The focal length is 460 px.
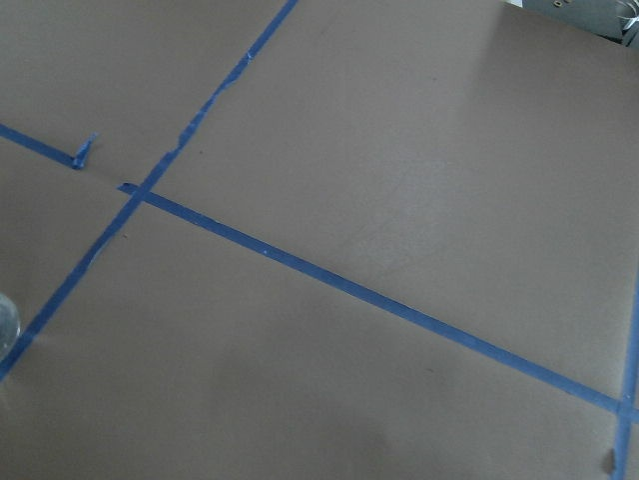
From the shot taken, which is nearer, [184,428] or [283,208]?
[184,428]

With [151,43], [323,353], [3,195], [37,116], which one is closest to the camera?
[323,353]

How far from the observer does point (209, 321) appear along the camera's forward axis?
0.332m

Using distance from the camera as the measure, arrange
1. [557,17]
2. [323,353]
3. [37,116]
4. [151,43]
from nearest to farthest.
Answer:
[323,353]
[37,116]
[151,43]
[557,17]

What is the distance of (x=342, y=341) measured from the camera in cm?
33.5

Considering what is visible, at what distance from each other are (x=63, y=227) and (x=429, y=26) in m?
0.411

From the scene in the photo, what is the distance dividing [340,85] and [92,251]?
0.879 ft

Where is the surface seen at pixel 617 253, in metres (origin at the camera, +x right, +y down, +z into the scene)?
(0.252, 0.013, 0.391)

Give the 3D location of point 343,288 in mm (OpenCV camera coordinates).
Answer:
(18, 38, 354)

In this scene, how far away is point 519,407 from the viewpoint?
12.83 inches

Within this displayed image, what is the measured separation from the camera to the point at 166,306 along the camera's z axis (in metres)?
0.334

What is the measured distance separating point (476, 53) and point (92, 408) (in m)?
0.475

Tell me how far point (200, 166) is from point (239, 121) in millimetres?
59

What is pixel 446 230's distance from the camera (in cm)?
38.5

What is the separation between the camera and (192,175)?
1.265ft

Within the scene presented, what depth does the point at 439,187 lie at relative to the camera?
40.5 cm

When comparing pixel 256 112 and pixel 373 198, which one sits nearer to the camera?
pixel 373 198

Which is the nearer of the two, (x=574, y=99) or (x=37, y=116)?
(x=37, y=116)

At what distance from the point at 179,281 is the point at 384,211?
174 millimetres

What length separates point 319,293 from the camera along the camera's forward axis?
13.78 inches

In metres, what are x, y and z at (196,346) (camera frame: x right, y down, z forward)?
(-0.087, 0.075, 0.323)

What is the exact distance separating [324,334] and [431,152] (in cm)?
19.7

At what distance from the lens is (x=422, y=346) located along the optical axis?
1.111 feet
